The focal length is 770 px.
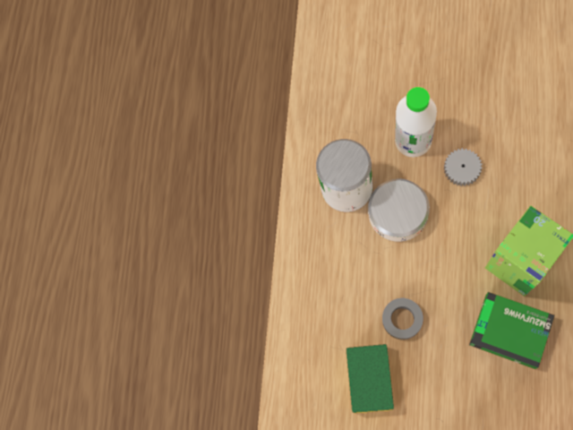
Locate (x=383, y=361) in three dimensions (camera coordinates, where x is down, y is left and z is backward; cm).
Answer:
(19.4, -12.9, -102.5)

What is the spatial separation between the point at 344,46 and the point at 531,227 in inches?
16.36

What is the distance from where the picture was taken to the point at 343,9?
120.9cm

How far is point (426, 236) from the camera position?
1099 millimetres

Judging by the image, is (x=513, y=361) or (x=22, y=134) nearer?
(x=513, y=361)

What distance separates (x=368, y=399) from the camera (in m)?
1.015

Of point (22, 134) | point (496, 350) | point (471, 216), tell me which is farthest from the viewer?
point (22, 134)

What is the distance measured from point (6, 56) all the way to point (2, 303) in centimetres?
72.1

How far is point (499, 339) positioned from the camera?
3.351 feet

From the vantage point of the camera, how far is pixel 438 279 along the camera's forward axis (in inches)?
42.55

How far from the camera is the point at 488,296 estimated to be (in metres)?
1.038

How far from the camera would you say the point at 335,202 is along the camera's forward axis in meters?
1.080

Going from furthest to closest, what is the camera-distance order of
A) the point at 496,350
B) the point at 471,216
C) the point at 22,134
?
the point at 22,134
the point at 471,216
the point at 496,350

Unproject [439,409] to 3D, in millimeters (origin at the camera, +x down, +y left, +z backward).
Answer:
(261, -205, -1035)

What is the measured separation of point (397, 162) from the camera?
1132 millimetres

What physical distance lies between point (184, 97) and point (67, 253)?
52.9cm

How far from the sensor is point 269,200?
2026 mm

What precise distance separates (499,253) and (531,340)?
0.139 m

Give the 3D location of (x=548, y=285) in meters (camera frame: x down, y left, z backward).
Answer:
(0.097, -0.360, -1.060)

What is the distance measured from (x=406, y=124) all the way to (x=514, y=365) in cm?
35.4

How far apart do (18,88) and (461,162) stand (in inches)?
60.03

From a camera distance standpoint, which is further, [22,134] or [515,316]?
[22,134]
